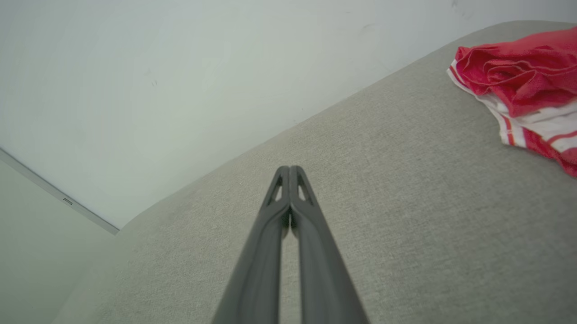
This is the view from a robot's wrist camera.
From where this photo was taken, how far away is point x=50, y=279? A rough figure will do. Around 34 inches
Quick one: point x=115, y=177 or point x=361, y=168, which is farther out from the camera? Point x=115, y=177
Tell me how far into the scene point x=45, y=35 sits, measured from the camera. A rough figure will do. Around 22 inches
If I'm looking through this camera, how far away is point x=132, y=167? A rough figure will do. Around 31 inches
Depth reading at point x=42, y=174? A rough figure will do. Around 33 inches
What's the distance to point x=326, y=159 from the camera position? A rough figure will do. Around 12 inches
